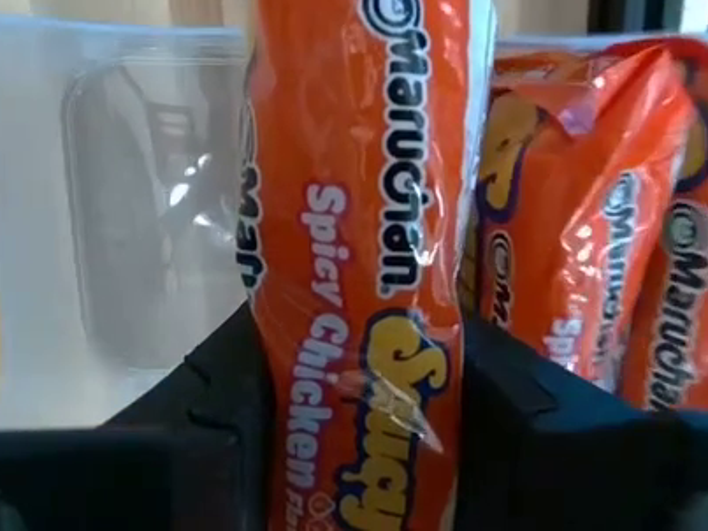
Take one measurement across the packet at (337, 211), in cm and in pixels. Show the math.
True size: about 2.8 cm
Edge pixels: (241, 204), (464, 221)
Size in pixels = sqrt((464 - 241)^2 + (221 - 204)^2) = 224 px
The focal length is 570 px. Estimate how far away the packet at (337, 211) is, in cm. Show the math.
Depth = focal length * true size / size in pixels = 570 * 2.8 / 224 = 7.1 cm
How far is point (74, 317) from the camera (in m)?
0.215
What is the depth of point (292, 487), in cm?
7.2
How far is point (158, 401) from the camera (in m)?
0.064
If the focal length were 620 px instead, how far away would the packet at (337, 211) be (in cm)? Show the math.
Depth = focal length * true size / size in pixels = 620 * 2.8 / 224 = 7.8 cm
